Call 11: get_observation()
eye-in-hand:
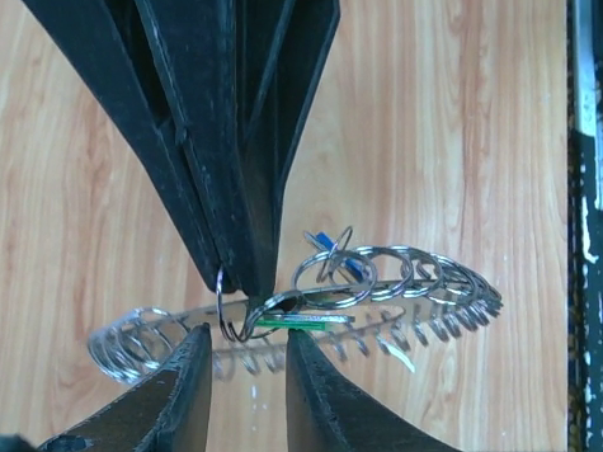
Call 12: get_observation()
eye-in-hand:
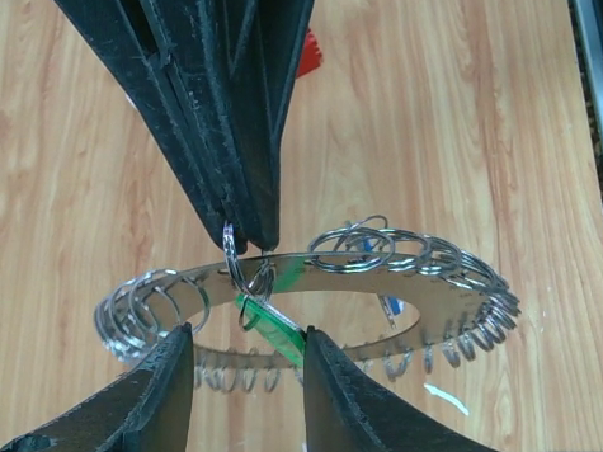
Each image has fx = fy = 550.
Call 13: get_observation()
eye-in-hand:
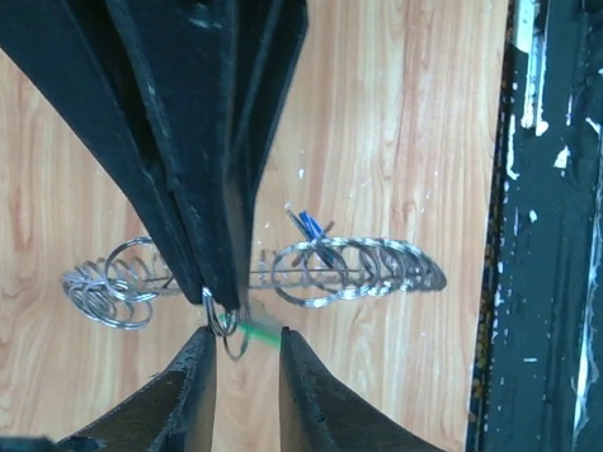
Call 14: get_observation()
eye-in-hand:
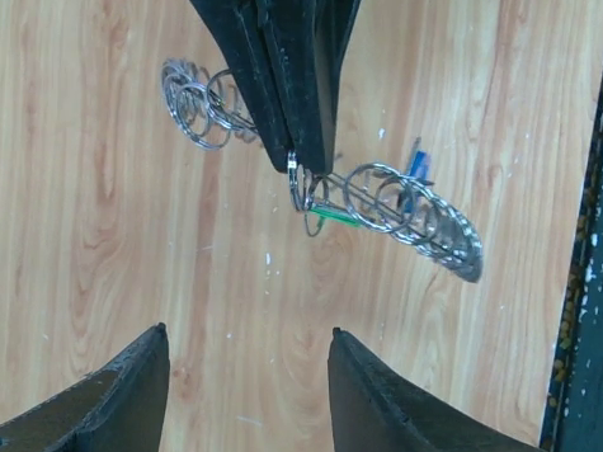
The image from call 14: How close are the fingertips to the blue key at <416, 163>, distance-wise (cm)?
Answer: 29.0 cm.
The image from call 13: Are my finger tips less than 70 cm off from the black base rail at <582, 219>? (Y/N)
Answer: Y.
